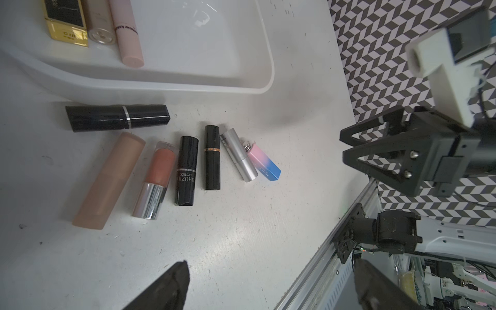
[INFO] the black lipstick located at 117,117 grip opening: 0.022 m
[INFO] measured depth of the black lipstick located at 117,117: 0.165 m
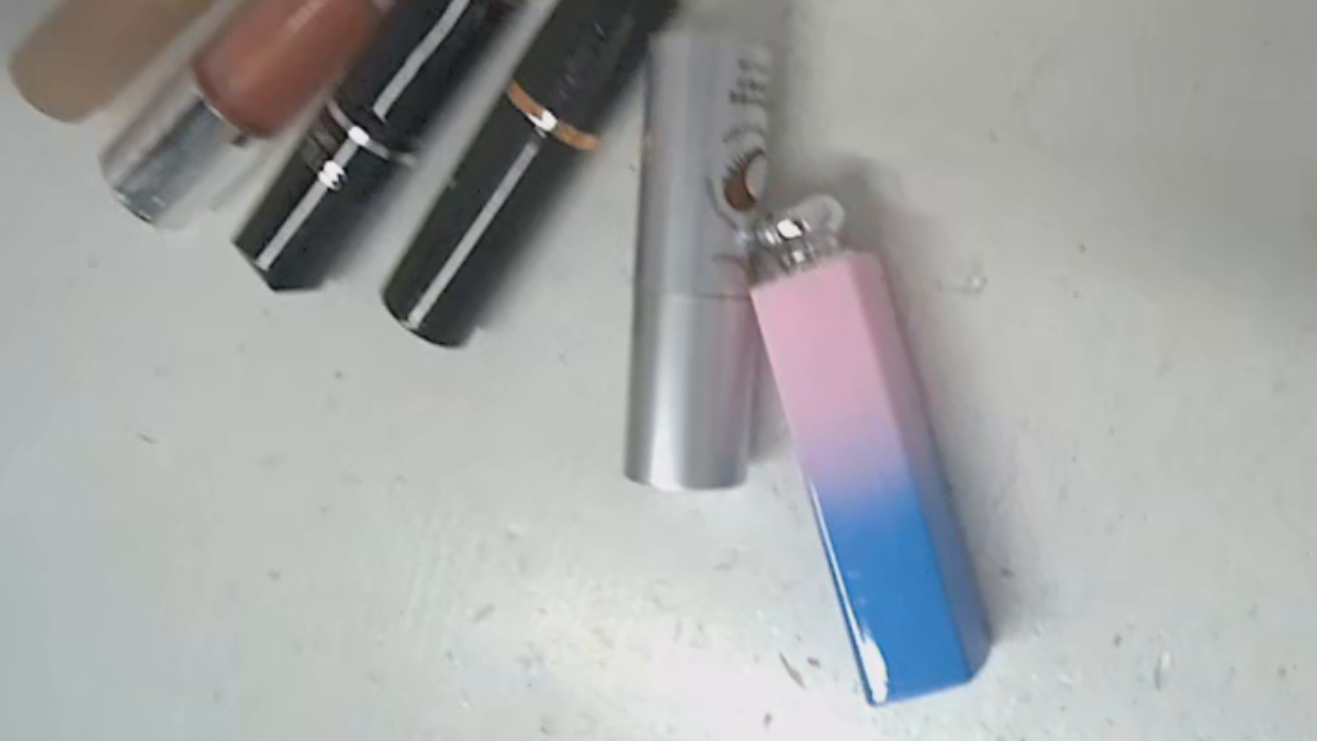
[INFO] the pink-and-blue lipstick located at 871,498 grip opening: 0.024 m
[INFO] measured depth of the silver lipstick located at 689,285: 0.221 m
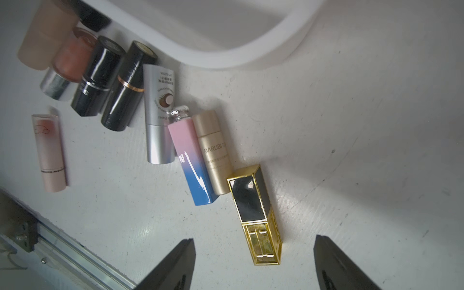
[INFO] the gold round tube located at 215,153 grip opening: 0.021 m
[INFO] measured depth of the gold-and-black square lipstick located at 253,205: 0.128 m
